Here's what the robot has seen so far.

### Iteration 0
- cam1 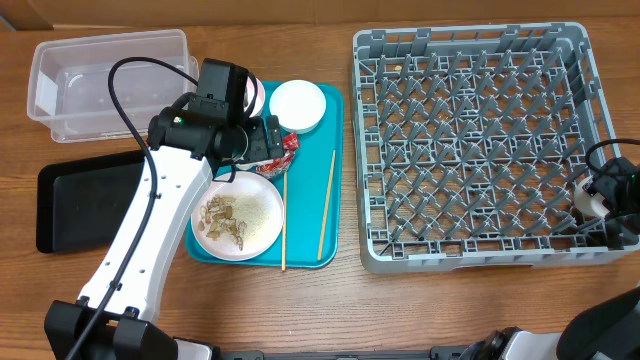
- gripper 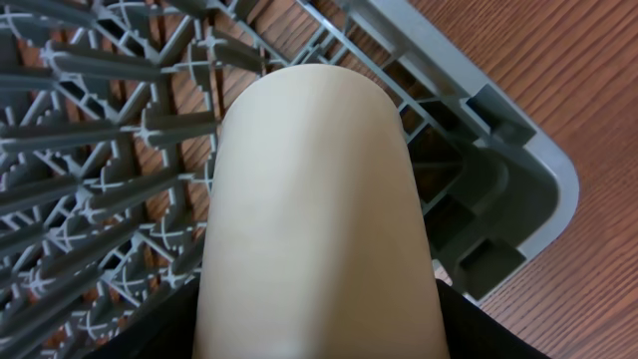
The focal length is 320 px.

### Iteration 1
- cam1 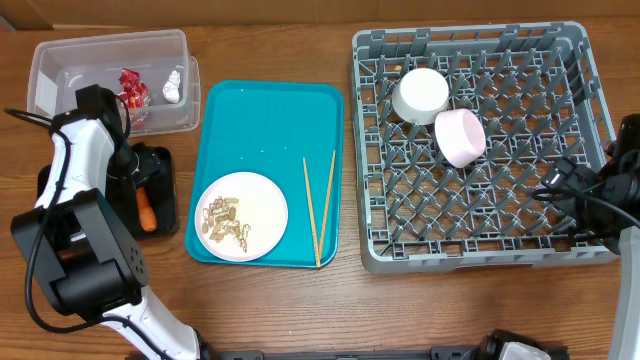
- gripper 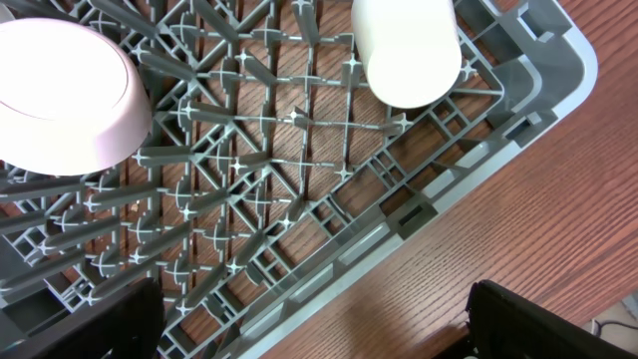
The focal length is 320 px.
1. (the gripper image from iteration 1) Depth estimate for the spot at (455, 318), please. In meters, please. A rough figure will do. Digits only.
0.33
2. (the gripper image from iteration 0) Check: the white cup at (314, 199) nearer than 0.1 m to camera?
yes
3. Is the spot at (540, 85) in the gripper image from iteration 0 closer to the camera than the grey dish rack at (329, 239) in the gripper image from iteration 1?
yes
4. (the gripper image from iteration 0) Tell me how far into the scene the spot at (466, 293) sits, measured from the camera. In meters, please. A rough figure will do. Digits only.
0.15
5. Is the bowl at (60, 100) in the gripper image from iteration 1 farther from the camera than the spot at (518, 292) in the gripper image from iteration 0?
no
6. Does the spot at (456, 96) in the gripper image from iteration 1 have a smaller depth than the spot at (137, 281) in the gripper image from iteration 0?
no
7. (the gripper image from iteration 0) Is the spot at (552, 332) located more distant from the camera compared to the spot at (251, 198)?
yes
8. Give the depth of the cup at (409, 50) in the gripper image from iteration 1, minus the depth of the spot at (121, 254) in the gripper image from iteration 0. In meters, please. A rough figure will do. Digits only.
-0.06
